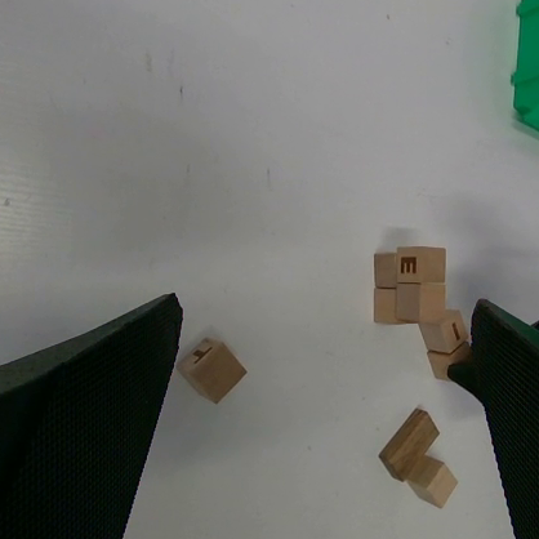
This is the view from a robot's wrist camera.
In the camera view, is neither 'the gripper is left of the cube at <419, 302>' nor 'the cube at <419, 302> is right of the gripper' false?
Yes
If the gripper moved sideways into the cube at <419, 302>, which side of the gripper, left or right, would trail behind the contact, as the camera sees it?
Left
If the gripper closed right now aiming at the tan wood block at <431, 480>, on which side of the tan wood block at <431, 480>, from the camera's view, would the gripper close, right or left?
Left
